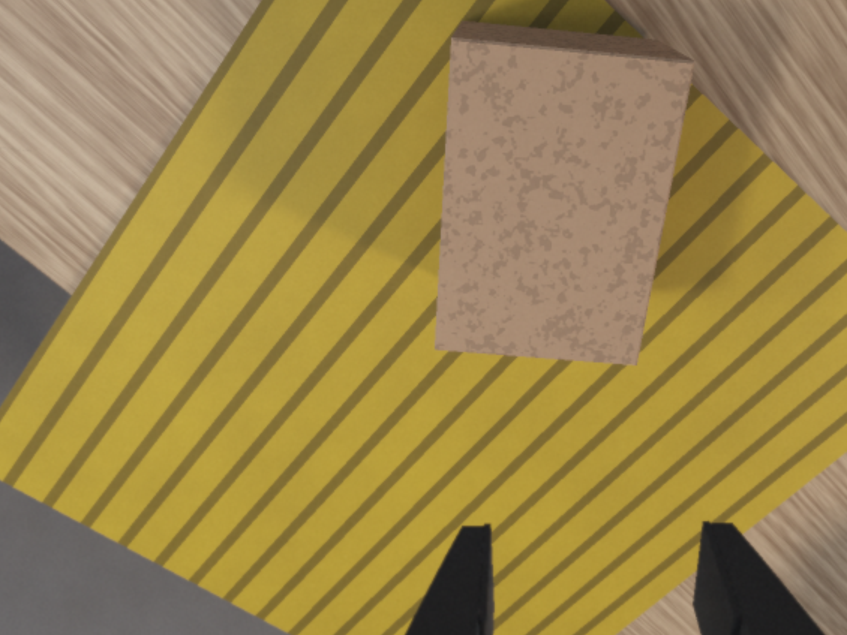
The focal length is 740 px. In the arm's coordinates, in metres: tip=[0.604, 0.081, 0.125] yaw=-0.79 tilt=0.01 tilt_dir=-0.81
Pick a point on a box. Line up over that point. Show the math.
Box: at (555, 189)
Spot straight below the gripper: (546, 233)
Error right in the picture ≈ 0.003 m
Error up in the picture ≈ 0.013 m
Picture right, in the arm's axes = (cos(yaw), sin(yaw)) = (cos(-0.79), sin(-0.79)) = (0.704, -0.710)
Picture up, in the arm's axes = (-sin(yaw), cos(yaw)) = (0.710, 0.704)
Move = error right × picture right + error up × picture up = 0.003 × (0.704, -0.710) + 0.013 × (0.710, 0.704) = (0.011, 0.007) m
Goal = tip + move = (0.604, 0.081) + (0.011, 0.007) = (0.615, 0.088) m
Distance to move = √(0.011² + 0.007²) = 0.013 m
Lined up before moving (within 0.02 m)? 0.013 < 0.02, so yes
